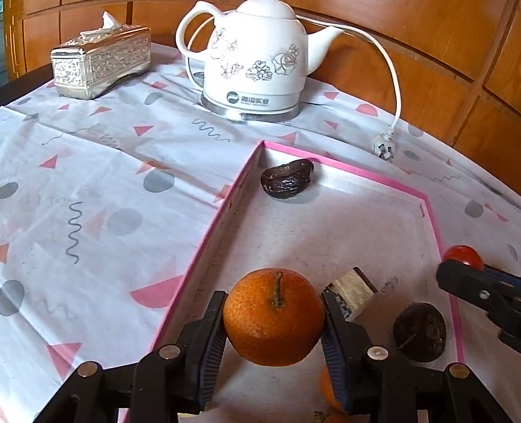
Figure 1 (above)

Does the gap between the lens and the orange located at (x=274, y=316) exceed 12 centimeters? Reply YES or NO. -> NO.
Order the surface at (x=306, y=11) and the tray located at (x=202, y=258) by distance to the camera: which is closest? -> The tray located at (x=202, y=258).
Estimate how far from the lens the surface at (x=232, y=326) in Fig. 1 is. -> 10 centimeters.
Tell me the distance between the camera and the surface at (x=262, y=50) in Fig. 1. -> 31 centimeters.
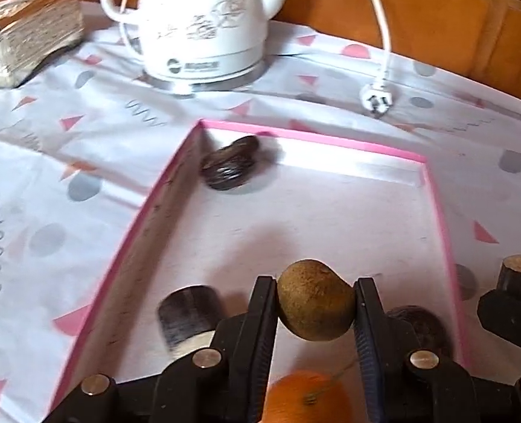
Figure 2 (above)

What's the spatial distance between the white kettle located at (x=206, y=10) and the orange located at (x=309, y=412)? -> 34 centimeters.
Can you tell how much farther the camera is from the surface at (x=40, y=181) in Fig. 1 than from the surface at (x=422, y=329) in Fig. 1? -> 8 centimeters.
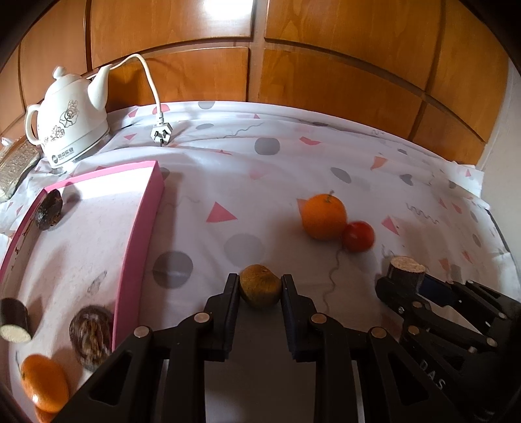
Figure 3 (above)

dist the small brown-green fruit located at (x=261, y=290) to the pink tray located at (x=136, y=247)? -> 8 centimeters.
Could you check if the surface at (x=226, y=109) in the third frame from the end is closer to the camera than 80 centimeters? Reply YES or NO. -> YES.
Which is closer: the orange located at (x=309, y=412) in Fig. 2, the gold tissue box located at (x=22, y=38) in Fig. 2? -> The orange.
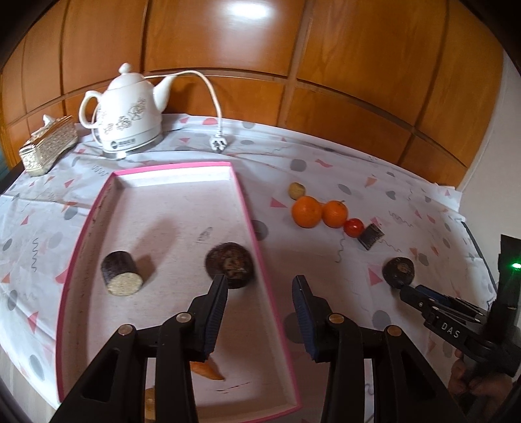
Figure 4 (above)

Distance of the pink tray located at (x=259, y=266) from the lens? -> 17 centimeters.
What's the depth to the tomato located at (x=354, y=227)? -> 26 centimeters.
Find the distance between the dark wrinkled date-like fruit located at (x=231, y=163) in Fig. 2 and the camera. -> 25 centimeters.
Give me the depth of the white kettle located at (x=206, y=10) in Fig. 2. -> 32 centimeters.
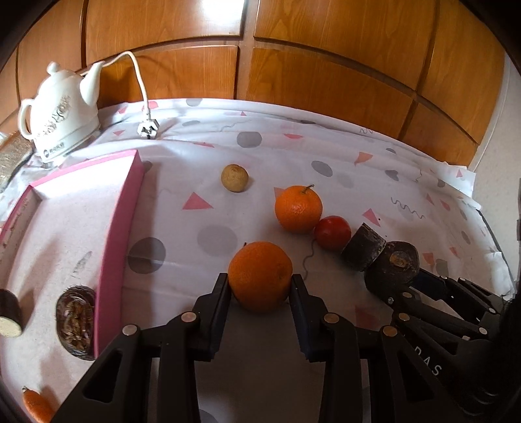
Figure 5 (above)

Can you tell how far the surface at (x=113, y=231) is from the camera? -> 11 centimeters.
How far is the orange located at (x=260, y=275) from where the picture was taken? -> 10 centimeters.
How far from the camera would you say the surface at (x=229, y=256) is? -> 14 centimeters.
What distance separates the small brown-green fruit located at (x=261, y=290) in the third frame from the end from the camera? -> 10 centimeters.
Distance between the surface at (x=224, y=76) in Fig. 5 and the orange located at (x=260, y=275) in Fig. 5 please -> 37 centimeters.
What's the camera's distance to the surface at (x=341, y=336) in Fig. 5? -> 6 centimeters.
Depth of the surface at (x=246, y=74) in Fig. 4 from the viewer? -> 36 centimeters.
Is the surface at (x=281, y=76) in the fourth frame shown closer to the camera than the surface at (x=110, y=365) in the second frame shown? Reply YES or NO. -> NO.
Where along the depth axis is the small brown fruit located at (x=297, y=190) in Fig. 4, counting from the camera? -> 29 centimeters.
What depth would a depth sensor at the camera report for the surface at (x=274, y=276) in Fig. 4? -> 20 centimeters.
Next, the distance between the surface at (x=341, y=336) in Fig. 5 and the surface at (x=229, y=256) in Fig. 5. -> 9 centimeters.
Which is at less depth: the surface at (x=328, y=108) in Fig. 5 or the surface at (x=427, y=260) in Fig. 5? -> The surface at (x=427, y=260) in Fig. 5.
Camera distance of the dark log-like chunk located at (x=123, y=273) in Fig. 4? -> 13 centimeters.
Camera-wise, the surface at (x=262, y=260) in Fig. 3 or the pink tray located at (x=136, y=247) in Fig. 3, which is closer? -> The pink tray located at (x=136, y=247) in Fig. 3.
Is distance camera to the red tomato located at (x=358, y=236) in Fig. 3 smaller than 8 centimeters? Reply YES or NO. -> NO.
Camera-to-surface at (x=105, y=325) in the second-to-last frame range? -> 12 centimeters.
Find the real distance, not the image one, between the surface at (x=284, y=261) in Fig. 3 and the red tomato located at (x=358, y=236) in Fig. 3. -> 6 centimeters.
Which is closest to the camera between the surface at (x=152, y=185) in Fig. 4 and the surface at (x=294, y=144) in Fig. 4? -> The surface at (x=152, y=185) in Fig. 4.
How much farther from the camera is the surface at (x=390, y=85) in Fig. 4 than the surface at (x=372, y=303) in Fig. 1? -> 14 centimeters.
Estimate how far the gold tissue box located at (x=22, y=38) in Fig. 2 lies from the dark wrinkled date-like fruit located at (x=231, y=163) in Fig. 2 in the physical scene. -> 38 centimeters.
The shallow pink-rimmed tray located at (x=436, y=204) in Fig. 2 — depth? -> 23 centimeters.
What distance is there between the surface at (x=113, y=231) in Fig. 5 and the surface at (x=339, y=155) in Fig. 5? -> 27 centimeters.
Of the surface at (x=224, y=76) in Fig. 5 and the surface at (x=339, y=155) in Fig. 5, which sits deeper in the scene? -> The surface at (x=224, y=76) in Fig. 5.
